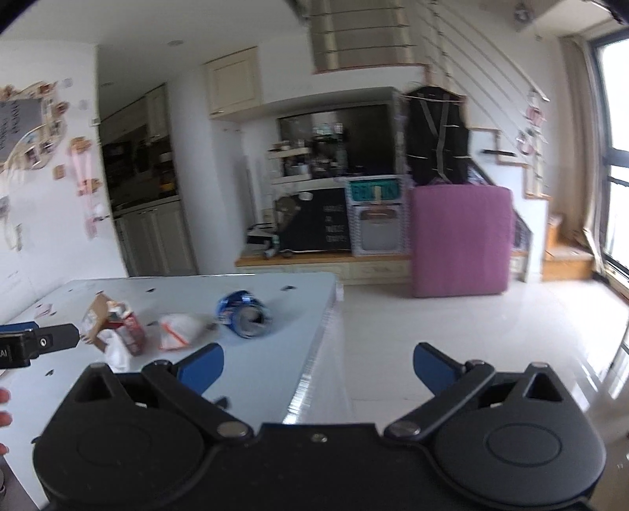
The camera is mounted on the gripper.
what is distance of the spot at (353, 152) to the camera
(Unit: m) 2.23 m
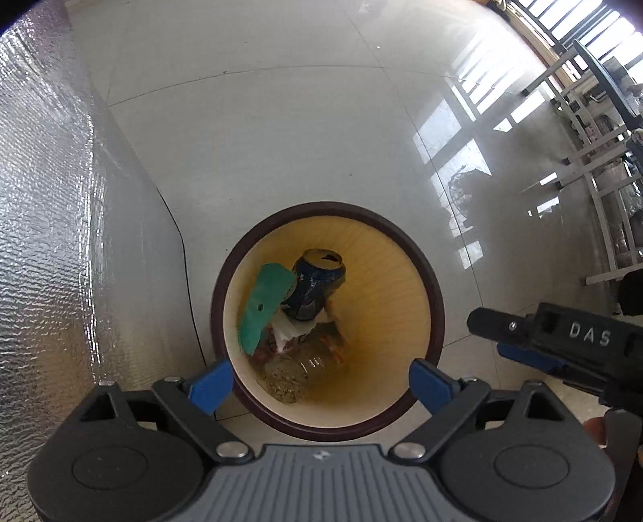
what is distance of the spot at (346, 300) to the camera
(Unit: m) 0.43 m
